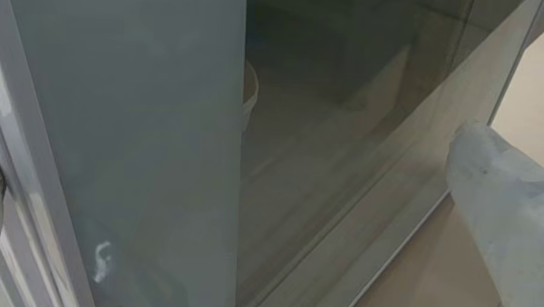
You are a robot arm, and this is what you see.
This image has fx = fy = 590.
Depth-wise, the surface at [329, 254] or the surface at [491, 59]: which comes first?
the surface at [329, 254]
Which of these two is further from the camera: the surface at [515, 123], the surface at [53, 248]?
the surface at [515, 123]
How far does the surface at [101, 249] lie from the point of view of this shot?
about 5.8 inches
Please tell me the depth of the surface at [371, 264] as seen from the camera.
about 16.5 inches
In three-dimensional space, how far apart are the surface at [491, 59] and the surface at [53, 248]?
about 13.4 inches
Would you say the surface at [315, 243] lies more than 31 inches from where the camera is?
no
